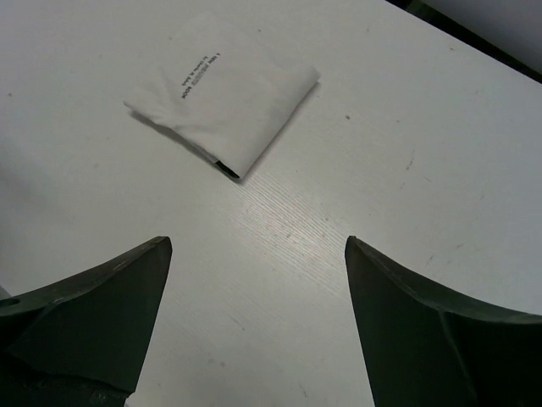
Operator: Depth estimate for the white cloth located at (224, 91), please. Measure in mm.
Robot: roughly 465 mm
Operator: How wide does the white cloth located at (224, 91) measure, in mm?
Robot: roughly 201 mm
